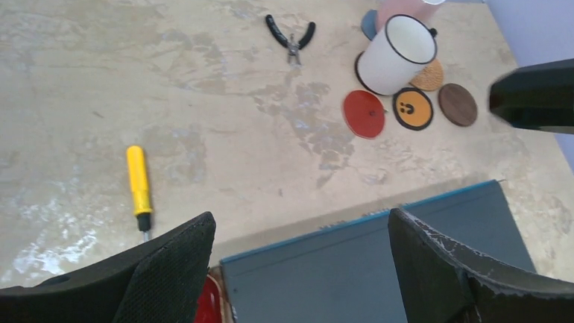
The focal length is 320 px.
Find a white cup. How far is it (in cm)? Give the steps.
Location: (400, 51)
Endpoints: (369, 90), (423, 24)
Span in pixels = √((423 - 369)² + (90 - 24)²) = 85 px
Real span ≈ 12.7 cm
Distance from the camera = focal length · real span / span in pixels = 320 · 12.7 / 85 = 47.8 cm
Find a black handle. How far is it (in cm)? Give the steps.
Location: (282, 39)
Endpoints: (266, 16), (286, 47)
Span in pixels = √((286 - 266)² + (47 - 16)²) = 37 px
Real span ≈ 5.8 cm
Distance from the camera = focal length · real span / span in pixels = 320 · 5.8 / 37 = 50.2 cm
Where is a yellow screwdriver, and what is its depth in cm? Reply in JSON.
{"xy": [139, 186], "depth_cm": 35.5}
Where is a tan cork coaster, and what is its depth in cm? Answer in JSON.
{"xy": [426, 81], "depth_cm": 59.3}
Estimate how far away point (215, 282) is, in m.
0.345
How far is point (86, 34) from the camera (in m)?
0.404
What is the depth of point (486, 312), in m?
0.063
